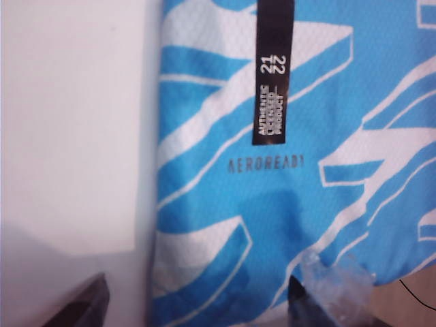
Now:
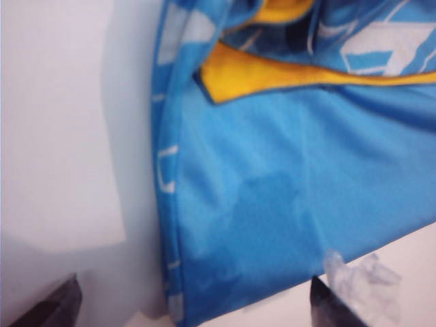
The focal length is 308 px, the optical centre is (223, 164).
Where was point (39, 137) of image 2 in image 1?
out of view
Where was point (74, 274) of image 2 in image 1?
moved
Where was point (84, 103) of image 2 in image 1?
out of view
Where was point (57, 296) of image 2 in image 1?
on the gripper
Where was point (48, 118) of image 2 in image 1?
out of view
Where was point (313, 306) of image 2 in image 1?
on the gripper
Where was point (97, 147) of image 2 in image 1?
out of view
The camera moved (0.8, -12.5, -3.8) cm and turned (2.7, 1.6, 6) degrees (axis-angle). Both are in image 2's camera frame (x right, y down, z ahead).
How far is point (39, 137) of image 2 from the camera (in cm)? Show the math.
Same point in image 1: out of view, so can't triangulate
Estimated depth: about 10.4 cm
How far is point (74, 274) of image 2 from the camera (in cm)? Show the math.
Same point in image 1: it moved, so can't triangulate
Estimated depth: about 11.4 cm
